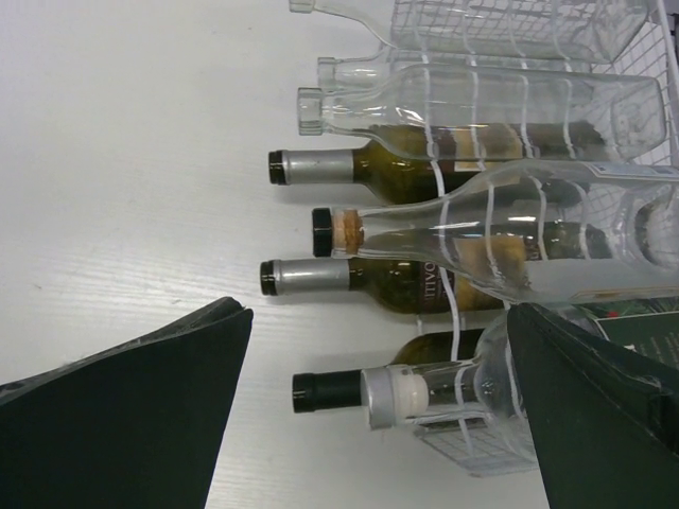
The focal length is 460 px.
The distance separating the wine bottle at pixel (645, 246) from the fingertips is 26.9 centimetres.
